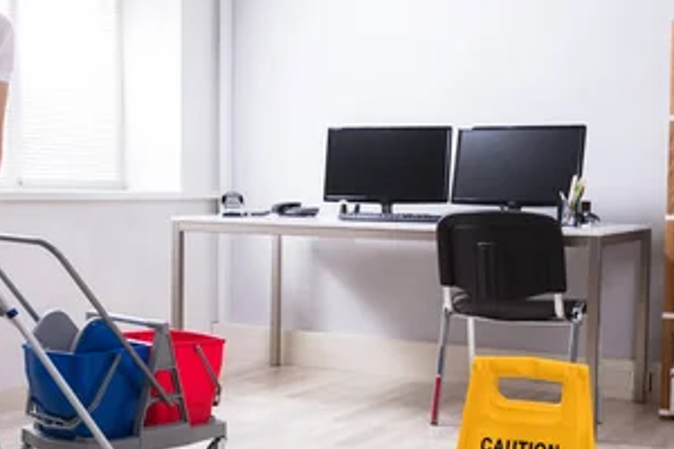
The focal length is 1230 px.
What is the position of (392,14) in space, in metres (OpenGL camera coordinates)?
(0.22, 0.85, -5.13)

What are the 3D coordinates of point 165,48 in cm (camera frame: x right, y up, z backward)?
(-74, 75, -530)

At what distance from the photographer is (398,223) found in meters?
4.47

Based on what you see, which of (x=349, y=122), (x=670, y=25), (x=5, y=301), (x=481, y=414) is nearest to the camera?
(x=481, y=414)

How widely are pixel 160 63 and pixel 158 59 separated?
0.9 inches

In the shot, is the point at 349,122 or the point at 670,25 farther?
the point at 349,122

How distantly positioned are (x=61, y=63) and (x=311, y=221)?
4.21 ft

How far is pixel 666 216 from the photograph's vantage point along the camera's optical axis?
426 cm

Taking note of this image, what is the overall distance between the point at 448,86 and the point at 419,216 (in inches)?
25.0

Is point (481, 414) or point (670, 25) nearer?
point (481, 414)

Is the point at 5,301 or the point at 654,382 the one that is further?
the point at 654,382

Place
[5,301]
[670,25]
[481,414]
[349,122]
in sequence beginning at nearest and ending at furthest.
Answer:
[481,414]
[5,301]
[670,25]
[349,122]

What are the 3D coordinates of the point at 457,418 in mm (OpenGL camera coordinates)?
(413, -670, -4256)

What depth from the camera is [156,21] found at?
17.4 ft

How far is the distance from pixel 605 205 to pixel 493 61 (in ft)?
2.35

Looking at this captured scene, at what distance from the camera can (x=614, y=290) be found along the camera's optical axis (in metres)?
4.68

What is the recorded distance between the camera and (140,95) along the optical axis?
537cm

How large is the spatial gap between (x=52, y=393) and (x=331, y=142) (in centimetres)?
214

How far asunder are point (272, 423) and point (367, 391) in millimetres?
726

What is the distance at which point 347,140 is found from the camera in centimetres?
497

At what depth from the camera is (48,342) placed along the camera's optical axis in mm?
3254

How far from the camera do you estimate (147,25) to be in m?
5.34

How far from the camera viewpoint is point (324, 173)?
5.16 metres
